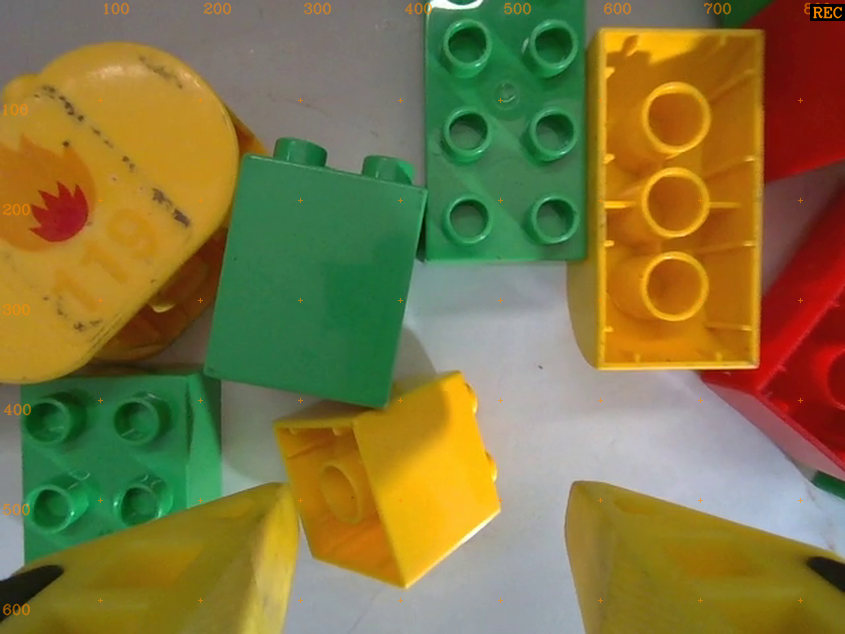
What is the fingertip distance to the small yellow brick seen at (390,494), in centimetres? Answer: 0.9 cm
